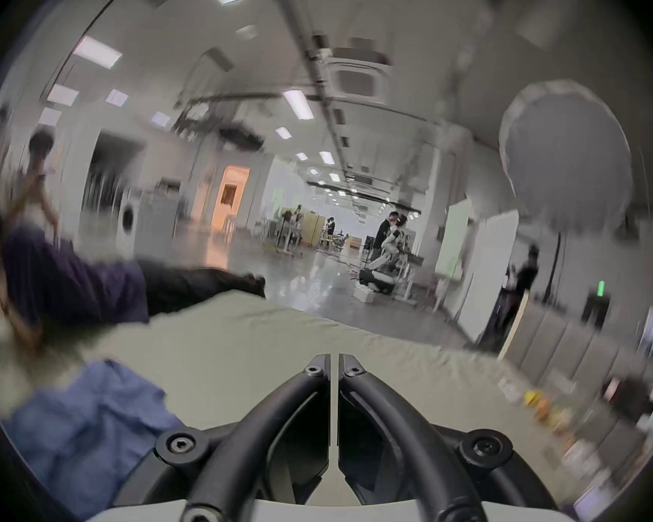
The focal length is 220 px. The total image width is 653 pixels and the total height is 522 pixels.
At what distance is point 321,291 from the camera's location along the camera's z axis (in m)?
3.230

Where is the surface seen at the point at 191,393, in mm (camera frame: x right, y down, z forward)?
(-281, 270, 337)

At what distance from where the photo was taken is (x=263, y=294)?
1378 millimetres

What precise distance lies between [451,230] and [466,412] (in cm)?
424.3

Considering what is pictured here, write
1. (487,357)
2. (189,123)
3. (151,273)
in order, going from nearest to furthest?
(151,273) < (487,357) < (189,123)

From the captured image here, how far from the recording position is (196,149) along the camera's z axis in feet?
19.517

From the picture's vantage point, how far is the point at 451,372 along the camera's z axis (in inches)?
27.39

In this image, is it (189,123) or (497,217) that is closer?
(497,217)

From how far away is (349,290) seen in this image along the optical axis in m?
3.692

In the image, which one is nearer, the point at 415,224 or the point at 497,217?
the point at 497,217

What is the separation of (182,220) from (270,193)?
10.343 feet

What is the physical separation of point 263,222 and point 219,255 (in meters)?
3.437

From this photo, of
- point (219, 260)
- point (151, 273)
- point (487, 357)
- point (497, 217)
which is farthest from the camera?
point (219, 260)

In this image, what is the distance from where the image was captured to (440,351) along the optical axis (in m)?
0.870

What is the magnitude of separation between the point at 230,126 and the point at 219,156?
1176mm

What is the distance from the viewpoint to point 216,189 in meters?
6.457

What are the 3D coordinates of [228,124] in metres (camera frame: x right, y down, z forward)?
(-3.073, -4.222, 5.462)

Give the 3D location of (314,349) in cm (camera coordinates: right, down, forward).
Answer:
(-4.1, 29.5, 68.4)

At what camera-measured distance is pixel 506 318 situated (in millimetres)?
3102

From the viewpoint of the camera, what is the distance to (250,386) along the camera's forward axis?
0.429 m

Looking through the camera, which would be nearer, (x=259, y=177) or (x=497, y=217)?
(x=497, y=217)

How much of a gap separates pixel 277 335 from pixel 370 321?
192.5 cm

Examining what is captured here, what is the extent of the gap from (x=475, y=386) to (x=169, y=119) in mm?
8651
